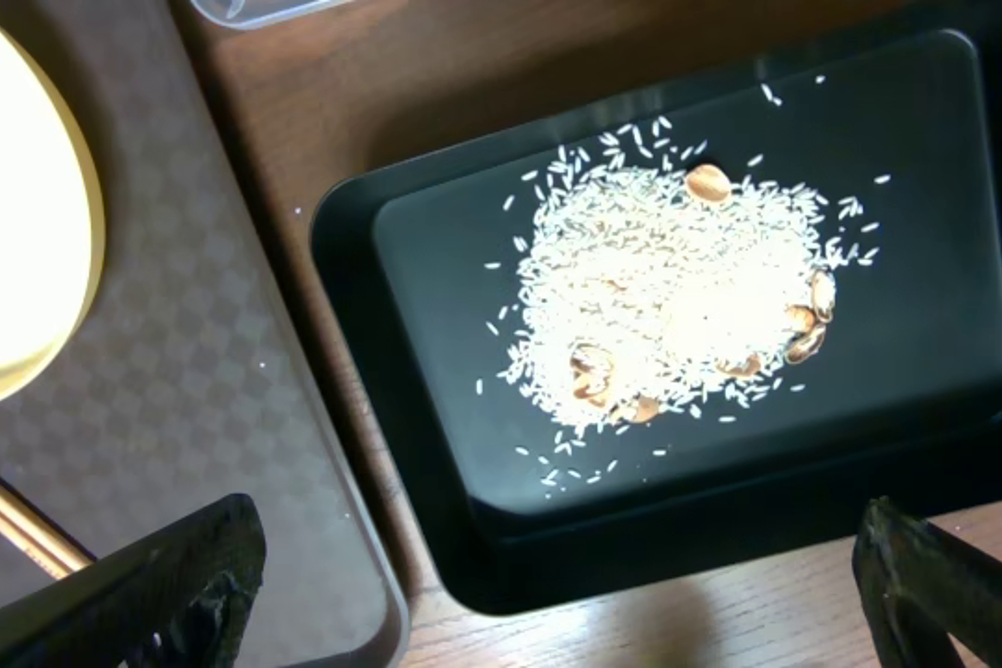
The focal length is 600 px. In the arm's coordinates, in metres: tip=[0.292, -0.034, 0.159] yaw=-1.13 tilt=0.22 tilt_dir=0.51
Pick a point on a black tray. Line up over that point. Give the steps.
Black tray: at (958, 414)
Where the gripper would land: (558, 331)
Error right in the picture ≈ 0.176 m
Error up in the picture ≈ -0.035 m
Picture right, in the arm's axes = (cos(yaw), sin(yaw)) = (cos(-1.13), sin(-1.13)) = (0.427, -0.904)
Picture up, in the arm's axes = (-sin(yaw), cos(yaw)) = (0.904, 0.427)
Move = error right × picture right + error up × picture up = 0.176 × (0.427, -0.904) + (-0.035) × (0.904, 0.427) = (0.044, -0.174) m
Goal = tip + move = (0.292, -0.034) + (0.044, -0.174) = (0.336, -0.208) m
Distance to move = √(0.044² + (-0.174)²) = 0.179 m
Lined up before the move (within 0.02 m)? 0.179 ≥ 0.02, so no
